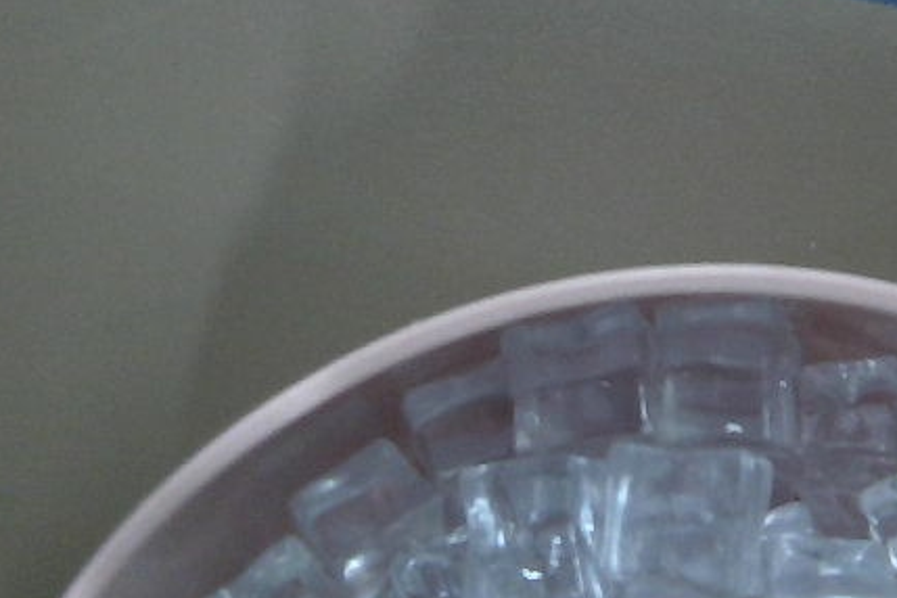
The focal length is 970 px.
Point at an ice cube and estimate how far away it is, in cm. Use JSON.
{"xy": [688, 509], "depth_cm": 16.0}
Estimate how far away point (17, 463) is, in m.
0.219
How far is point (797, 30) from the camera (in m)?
0.220
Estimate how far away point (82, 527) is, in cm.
22.0
